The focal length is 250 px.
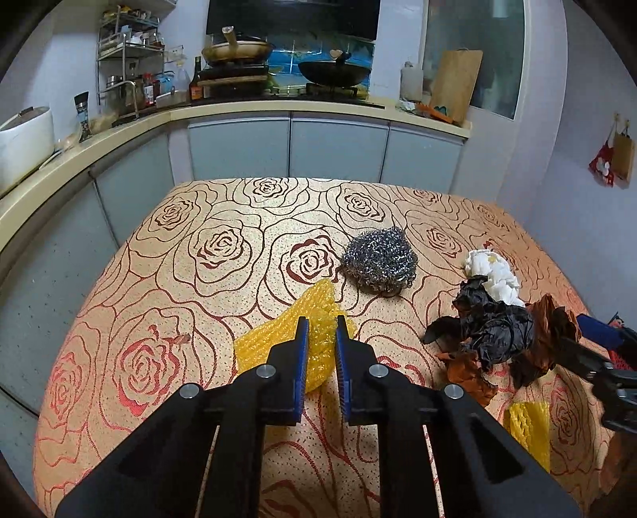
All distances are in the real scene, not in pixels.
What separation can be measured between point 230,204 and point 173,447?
30.8cm

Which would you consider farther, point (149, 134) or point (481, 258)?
point (149, 134)

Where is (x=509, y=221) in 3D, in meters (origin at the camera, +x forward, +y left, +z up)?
(0.370, -0.377, 0.085)

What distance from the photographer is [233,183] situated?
1.171ft

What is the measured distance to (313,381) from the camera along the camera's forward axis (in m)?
0.12

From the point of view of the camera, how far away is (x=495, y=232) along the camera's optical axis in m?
0.32

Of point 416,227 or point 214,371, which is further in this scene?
point 416,227

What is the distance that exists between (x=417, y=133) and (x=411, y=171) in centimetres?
16.8

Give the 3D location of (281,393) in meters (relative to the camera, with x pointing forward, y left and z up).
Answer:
(0.069, 0.012, -0.040)

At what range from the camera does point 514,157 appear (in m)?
0.61

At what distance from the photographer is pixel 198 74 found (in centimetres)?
63.6

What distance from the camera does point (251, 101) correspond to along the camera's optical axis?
2.169 ft

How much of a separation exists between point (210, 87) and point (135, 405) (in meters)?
1.25

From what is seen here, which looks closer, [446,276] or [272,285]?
[272,285]

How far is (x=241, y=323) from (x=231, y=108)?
774 mm

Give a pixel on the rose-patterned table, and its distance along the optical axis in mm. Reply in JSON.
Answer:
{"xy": [223, 247], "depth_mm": 239}

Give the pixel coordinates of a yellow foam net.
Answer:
(279, 339)

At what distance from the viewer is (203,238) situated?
0.25 meters

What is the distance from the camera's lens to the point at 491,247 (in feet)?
0.94
